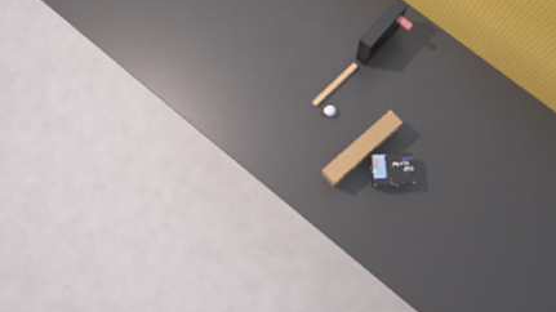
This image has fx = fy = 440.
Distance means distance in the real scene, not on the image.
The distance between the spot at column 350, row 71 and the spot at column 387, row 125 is 0.189 m.
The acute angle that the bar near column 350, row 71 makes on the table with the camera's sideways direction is 43 deg.
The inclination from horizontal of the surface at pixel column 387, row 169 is 0 deg.
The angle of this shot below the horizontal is 78 deg.
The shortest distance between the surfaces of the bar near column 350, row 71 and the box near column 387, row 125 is 0.142 m.
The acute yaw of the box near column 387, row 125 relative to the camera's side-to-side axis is 41 deg.
